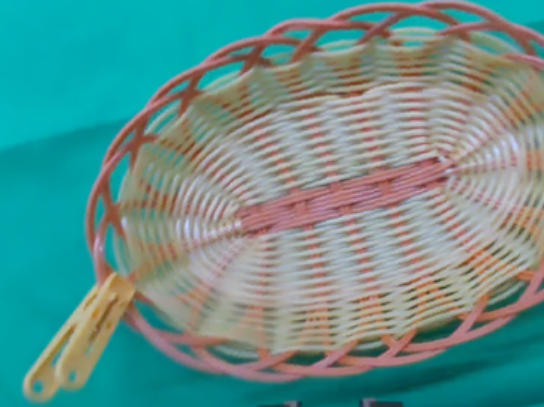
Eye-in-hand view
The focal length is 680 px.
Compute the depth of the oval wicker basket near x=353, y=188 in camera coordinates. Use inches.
12.3in
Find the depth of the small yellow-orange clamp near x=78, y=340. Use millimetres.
261mm
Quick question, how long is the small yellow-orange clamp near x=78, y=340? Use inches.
2.2in
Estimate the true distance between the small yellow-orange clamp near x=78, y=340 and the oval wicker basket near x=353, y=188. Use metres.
0.133m
